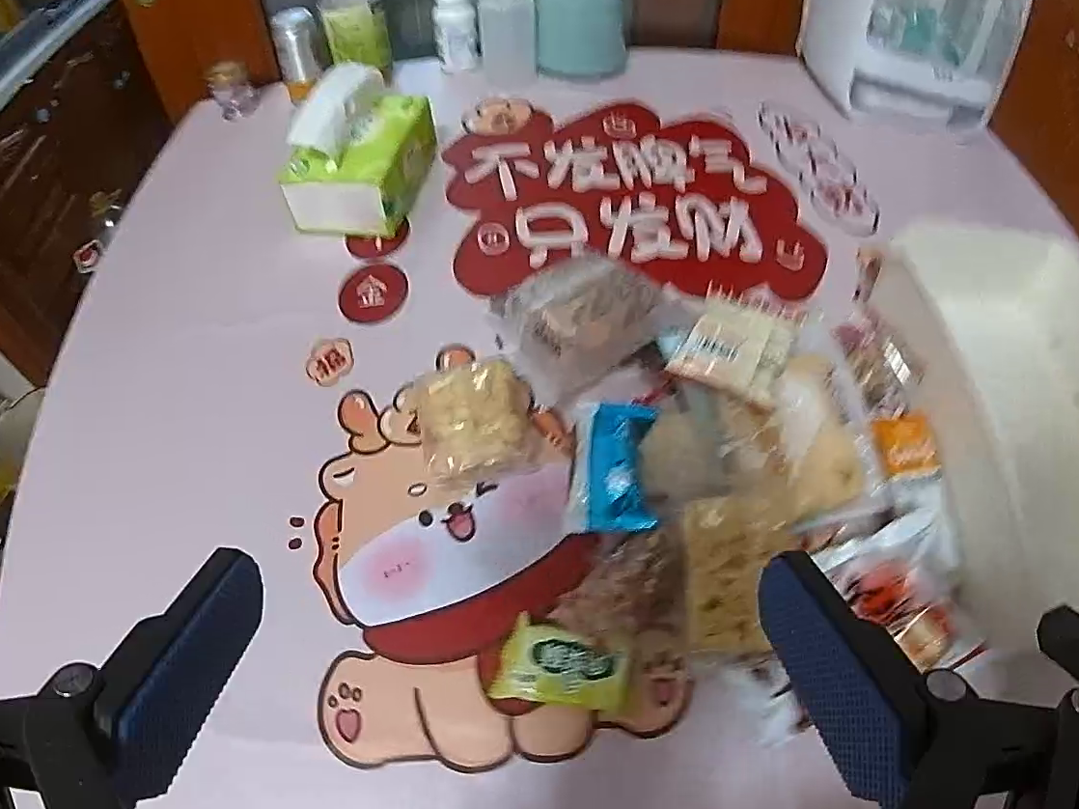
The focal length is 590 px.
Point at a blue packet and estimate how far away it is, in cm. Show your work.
Position in the image: (617, 506)
Edges: (617, 403), (618, 532)
Apparent size = √((618 − 617)² + (532 − 403)²) = 129 px
True size ≈ 7.3 cm
Depth = focal length × true size ÷ apparent size = 590 × 7.3 ÷ 129 = 33.4 cm
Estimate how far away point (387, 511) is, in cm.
34.0
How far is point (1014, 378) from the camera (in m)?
0.362
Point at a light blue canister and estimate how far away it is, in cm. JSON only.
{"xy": [580, 5], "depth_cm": 53.3}
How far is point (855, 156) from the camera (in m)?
0.531
